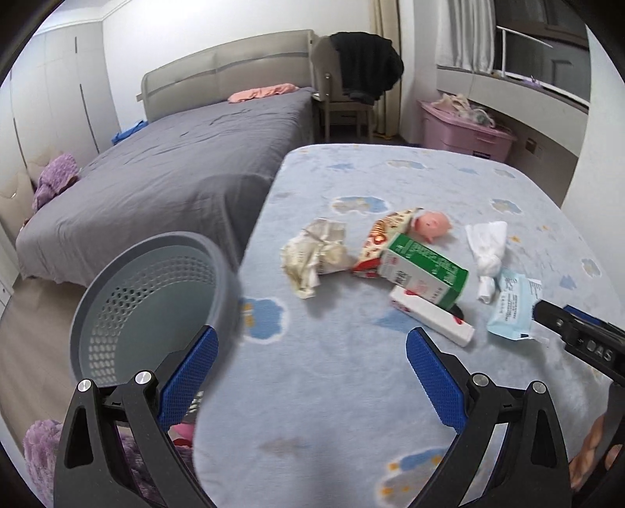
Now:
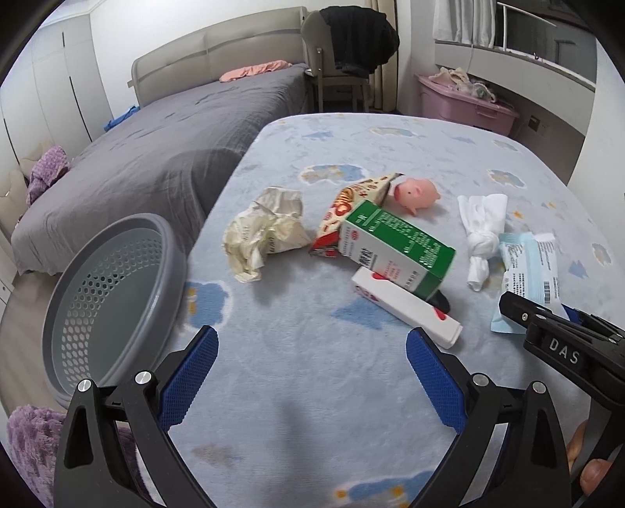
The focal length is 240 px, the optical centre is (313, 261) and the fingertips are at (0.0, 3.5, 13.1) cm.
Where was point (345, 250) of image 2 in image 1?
[383, 272]
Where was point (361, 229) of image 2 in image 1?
[400, 256]
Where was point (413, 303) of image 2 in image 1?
[437, 313]
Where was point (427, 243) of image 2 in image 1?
[448, 266]
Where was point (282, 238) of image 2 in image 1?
[332, 262]
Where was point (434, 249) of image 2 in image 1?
[454, 271]
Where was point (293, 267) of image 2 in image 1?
[339, 285]
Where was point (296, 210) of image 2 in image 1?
[341, 239]
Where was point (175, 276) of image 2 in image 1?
[230, 292]
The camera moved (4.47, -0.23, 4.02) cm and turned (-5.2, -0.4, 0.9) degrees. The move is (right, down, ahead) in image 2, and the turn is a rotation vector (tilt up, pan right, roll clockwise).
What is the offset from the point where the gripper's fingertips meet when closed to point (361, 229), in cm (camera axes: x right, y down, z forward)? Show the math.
In image 1: (400, 256)
Lens distortion: too large to triangulate
Estimated depth: about 15.6 cm
Right of the camera = (x - centre x) * depth / focal length = (361 - 313) * 15.6 / 240 = 3.1 cm
Down from the camera = (y - centre y) * depth / focal length = (229 - 261) * 15.6 / 240 = -2.1 cm
From the fingertips = (right, down, depth) - fingertips = (3.1, -2.1, 15.6) - (0.0, 3.5, 13.1) = (3.1, -5.6, 2.5) cm
Would closing now pinch that exact spot? no
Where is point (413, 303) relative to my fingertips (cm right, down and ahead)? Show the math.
In image 1: (437, 313)
Lens distortion: too large to triangulate
Estimated depth: about 15.6 cm
Right of the camera: about 7.0 cm
Down from the camera: about 2.9 cm
From the fingertips = (right, down, depth) - fingertips = (7.0, 2.9, 15.6) - (0.0, 3.5, 13.1) = (7.0, -0.6, 2.5) cm
Would closing now pinch that exact spot? no
